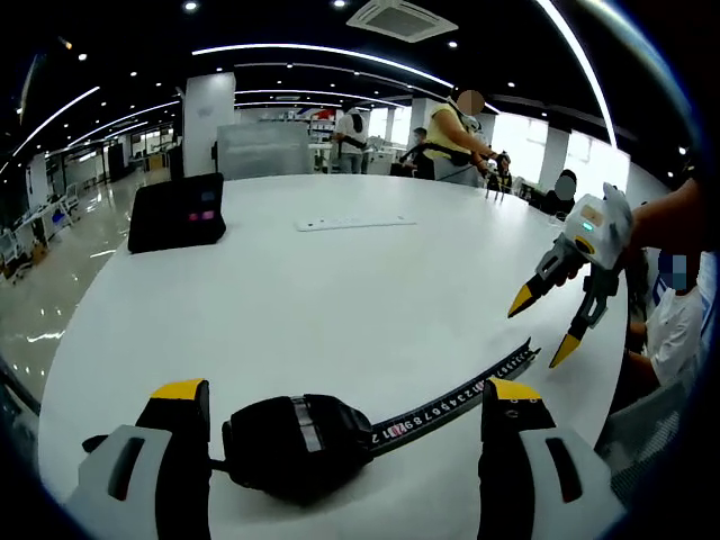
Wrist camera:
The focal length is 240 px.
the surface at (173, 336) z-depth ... 0.209 meters
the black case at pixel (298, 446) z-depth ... 0.082 meters
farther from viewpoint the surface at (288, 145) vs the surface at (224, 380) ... the surface at (288, 145)
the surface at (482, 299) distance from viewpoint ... 0.337 meters
